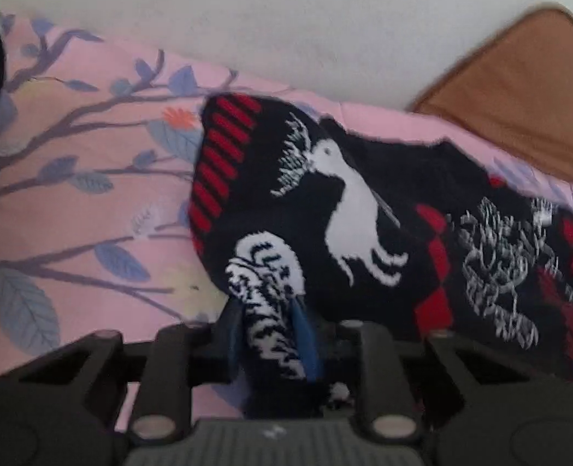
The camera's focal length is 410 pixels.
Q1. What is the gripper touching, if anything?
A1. Possibly the dark patterned fabric

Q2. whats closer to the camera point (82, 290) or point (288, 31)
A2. point (82, 290)

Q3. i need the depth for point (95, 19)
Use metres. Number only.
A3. 0.285

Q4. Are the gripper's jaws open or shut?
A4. Partly open

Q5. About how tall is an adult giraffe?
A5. About 5 metres

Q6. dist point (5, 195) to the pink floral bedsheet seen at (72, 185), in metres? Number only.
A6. 0.037

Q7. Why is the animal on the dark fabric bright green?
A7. The animal on the dark fabric is white, not green.

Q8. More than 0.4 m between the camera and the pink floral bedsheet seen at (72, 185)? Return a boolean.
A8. false

